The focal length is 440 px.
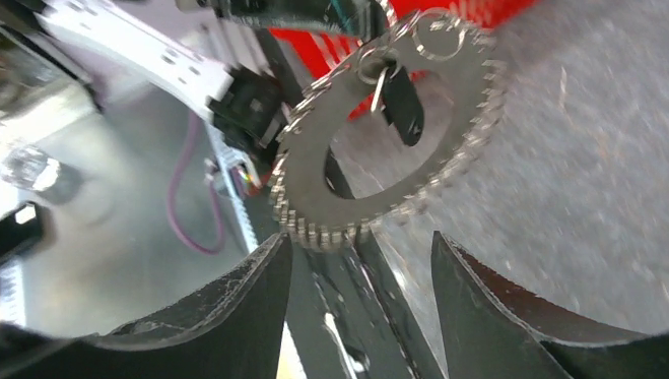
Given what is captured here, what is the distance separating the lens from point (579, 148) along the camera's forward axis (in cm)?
52.1

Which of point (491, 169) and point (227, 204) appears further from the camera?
point (227, 204)

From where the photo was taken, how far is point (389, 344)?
494 millimetres

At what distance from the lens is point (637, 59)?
0.546 m

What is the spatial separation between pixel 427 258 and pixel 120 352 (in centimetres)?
49.7

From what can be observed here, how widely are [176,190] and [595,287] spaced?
0.570 metres

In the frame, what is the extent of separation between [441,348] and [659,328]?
0.741 feet

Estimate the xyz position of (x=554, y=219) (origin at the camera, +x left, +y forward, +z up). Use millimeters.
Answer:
(-260, 497, -36)

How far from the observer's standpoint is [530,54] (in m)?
0.593

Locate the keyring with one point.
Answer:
(466, 100)

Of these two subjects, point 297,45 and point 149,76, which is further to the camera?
point 149,76

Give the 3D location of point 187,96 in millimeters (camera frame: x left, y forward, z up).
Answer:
(166, 511, 106)

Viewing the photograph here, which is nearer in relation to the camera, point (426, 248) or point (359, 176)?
point (426, 248)

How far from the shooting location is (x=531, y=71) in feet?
1.910

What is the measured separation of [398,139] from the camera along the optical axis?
0.598 meters

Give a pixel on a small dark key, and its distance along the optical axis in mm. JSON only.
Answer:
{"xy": [402, 115], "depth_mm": 172}

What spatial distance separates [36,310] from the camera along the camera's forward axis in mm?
648

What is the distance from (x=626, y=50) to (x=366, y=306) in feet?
1.579

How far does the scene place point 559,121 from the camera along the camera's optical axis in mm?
543
